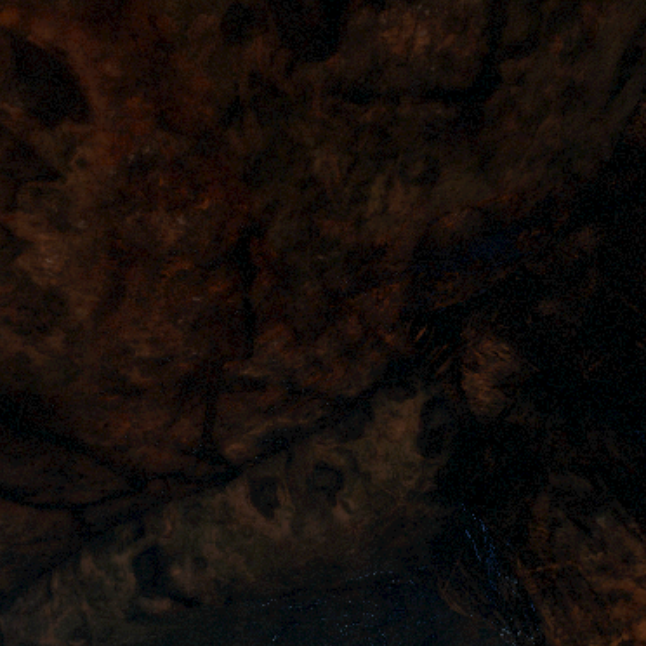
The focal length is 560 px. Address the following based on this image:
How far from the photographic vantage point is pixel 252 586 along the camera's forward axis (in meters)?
4.51

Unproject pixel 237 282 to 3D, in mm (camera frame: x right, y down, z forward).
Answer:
(-528, -235, 3346)

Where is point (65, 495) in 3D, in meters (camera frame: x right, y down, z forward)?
(-2.06, 1.38, 4.23)

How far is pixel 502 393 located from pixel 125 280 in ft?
8.51

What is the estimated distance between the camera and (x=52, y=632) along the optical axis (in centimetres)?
461

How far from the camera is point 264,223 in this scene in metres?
3.14

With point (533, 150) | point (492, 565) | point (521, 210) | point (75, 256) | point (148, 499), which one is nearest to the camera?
point (75, 256)

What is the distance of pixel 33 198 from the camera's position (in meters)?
2.71

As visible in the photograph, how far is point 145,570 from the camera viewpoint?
14.8 ft

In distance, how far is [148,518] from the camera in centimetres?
459

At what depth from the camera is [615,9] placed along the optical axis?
286 cm

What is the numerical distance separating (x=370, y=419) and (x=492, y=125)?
2.22 m

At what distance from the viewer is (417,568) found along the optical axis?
15.4ft

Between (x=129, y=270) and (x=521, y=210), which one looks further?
(x=521, y=210)

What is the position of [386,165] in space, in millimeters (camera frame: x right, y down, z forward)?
(329, -834, 3080)

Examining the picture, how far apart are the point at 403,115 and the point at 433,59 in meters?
0.27

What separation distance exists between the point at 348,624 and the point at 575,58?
17.4 ft

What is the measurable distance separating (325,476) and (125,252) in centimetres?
231

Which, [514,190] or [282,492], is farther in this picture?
[282,492]

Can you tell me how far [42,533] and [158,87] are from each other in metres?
3.74

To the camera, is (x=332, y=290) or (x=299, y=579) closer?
(x=332, y=290)

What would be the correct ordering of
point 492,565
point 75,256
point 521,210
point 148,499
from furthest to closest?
point 148,499 → point 492,565 → point 521,210 → point 75,256

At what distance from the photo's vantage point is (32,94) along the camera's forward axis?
2433 millimetres
